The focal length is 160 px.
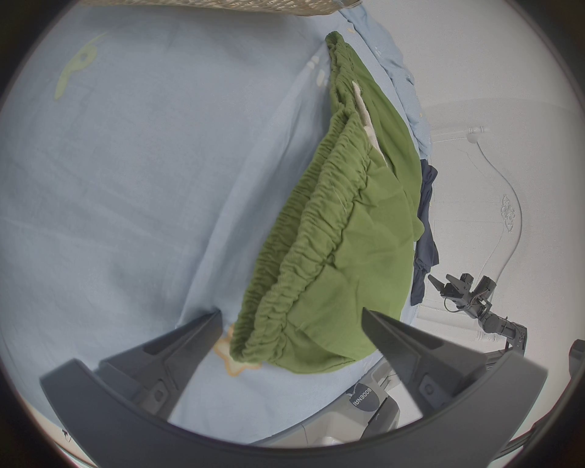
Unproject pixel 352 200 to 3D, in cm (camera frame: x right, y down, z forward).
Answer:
(3.7, -2.1, 9.5)

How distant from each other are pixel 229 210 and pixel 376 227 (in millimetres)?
94

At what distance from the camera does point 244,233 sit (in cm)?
8.5

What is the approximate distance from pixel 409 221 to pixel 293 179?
0.106 meters

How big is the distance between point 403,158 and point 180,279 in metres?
0.257

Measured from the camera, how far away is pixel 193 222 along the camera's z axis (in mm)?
68

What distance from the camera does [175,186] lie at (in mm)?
61

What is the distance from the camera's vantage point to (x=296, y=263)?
7.9 centimetres

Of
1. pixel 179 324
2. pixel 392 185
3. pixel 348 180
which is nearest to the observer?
pixel 179 324

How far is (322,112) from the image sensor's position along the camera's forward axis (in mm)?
122

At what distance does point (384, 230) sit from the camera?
0.349 ft

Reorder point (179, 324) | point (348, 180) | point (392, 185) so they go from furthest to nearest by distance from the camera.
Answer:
point (392, 185) → point (348, 180) → point (179, 324)

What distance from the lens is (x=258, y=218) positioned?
0.297 feet

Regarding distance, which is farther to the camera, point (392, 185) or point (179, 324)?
point (392, 185)

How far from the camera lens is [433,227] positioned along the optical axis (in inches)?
31.45

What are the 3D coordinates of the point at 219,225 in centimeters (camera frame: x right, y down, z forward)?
(-3.7, -0.5, 7.6)

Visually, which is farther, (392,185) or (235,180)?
(392,185)

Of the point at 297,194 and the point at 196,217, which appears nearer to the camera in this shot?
the point at 196,217

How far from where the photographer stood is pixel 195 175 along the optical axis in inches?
2.61

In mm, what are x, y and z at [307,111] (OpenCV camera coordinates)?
(12, -101, 110)

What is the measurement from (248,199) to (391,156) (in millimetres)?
177

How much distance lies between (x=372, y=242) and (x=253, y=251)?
0.258 ft

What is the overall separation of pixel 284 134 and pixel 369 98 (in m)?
0.111
